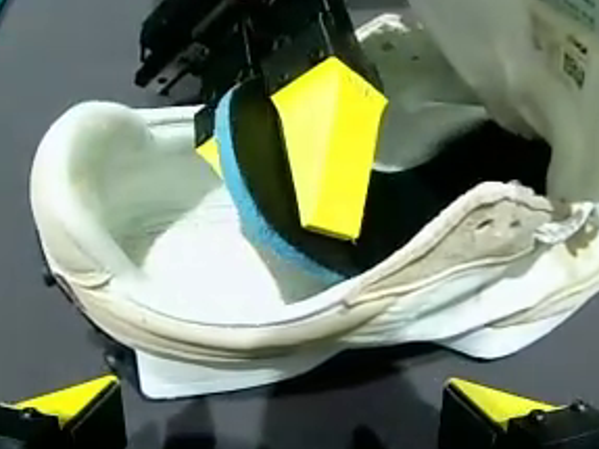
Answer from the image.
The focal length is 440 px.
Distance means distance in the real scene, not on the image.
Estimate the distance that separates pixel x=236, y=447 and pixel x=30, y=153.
It comes to 210 mm.
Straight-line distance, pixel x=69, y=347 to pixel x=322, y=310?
That's roughly 143 mm.
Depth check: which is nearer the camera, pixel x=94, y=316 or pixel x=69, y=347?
Going with pixel x=94, y=316.
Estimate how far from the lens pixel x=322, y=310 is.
The depth is 109 mm.
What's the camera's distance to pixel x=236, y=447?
That's 169 mm.
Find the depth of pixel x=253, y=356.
Estimated at 127 mm.
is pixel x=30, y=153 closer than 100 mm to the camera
No.
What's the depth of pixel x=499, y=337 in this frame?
Roughly 172 mm.
